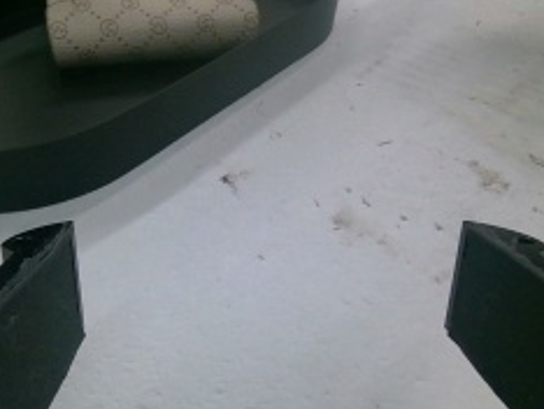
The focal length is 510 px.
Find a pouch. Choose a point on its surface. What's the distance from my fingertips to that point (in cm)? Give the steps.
Where the fingertips would meet: at (264, 280), depth ≈ 11.4 cm
Pouch: at (152, 19), depth ≈ 25.2 cm
Forward = object depth - fingertip depth = 25.2 - 11.4 = 13.8 cm
Right of the fingertips ≈ -4.4 cm
Down from the fingertips ≈ -12.1 cm
Total distance = √(forward² + right² + down²) = √(13.8² + (-4.4)² + (-12.1)²) = 18.9 cm
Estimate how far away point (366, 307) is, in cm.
17.6
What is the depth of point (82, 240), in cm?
19.1
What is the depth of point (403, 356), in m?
0.16
